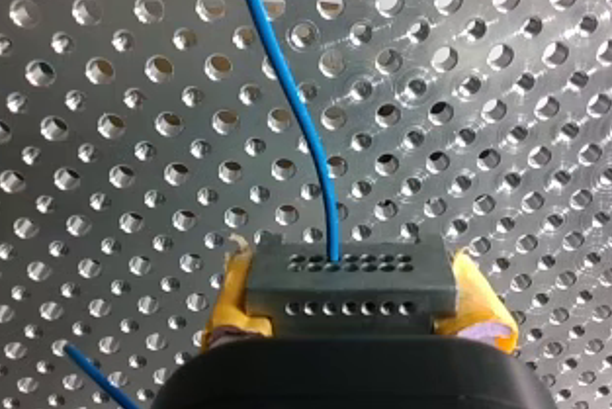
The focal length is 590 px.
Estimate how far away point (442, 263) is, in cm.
12.2
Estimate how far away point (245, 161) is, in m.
0.224
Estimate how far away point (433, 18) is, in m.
0.204
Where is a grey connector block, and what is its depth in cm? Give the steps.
Position in the image: (380, 292)
Edges: (247, 285), (454, 285)
Span in pixels = 454 − 247 = 207 px
Real span ≈ 4.1 cm
Distance = focal length × real span ÷ span in pixels = 590 × 4.1 ÷ 207 = 11.7 cm
